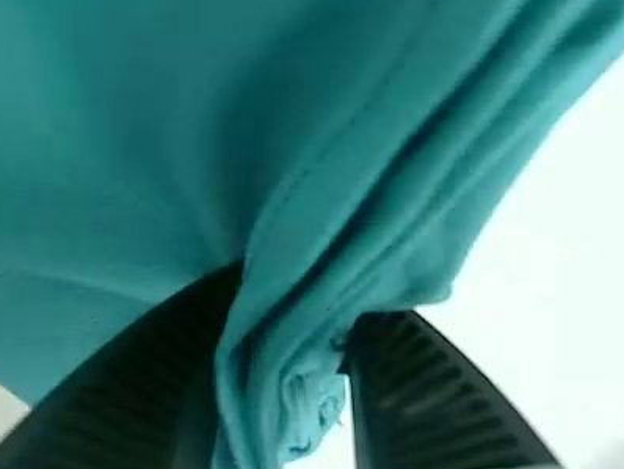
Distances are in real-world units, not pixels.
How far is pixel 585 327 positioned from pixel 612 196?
37 mm

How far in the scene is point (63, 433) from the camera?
0.296 ft

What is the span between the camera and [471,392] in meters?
0.101

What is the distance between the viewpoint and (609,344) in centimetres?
18.6

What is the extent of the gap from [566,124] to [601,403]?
83 millimetres

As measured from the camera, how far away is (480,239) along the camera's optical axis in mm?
173

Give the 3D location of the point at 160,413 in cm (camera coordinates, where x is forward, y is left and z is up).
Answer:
(9.5, 2.0, -2.3)

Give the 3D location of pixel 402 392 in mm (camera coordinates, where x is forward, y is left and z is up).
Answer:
(102, -13, -22)

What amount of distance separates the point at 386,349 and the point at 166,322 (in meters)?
0.035

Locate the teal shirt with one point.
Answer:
[196, 43]

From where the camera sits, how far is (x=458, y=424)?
0.310ft

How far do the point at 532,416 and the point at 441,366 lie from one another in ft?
0.346

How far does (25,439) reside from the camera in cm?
8.9

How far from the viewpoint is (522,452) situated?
3.50 inches

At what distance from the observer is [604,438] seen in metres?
0.201
